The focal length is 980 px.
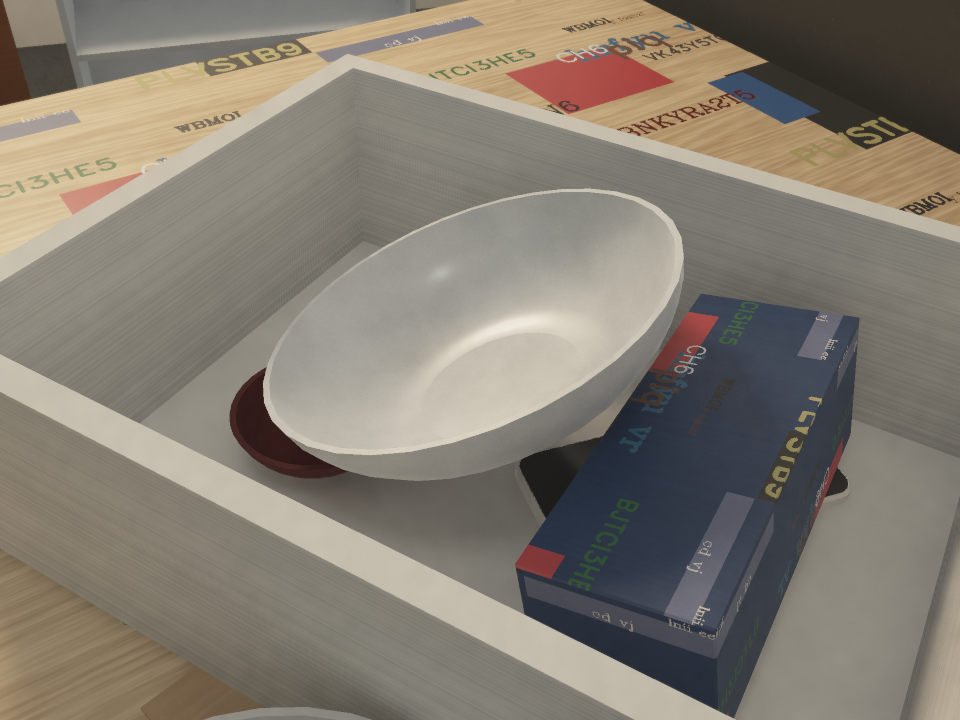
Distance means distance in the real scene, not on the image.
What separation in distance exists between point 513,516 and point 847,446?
180 millimetres

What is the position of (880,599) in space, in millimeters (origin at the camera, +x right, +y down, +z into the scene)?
(176, 105, 431)

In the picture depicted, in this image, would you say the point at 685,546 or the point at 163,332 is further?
the point at 163,332

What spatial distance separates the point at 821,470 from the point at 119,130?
0.571 metres

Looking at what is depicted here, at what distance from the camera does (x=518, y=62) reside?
0.858 meters

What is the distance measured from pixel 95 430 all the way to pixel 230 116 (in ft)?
1.601

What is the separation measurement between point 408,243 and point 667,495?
0.686 ft

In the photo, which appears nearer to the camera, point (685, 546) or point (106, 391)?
point (685, 546)

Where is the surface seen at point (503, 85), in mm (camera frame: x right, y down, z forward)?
(20, -230, 822)

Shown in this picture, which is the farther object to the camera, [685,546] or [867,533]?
[867,533]

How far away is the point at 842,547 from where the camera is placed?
0.453m

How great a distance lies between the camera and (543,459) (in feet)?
1.570

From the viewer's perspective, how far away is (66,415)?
338 millimetres

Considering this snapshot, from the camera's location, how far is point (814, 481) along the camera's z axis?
42.5cm

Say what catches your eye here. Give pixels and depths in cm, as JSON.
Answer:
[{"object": "bowl", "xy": [479, 335], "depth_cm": 49.6}]

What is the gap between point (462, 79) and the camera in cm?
82.9

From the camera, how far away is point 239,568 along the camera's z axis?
1.077ft

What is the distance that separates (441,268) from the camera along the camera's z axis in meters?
0.516
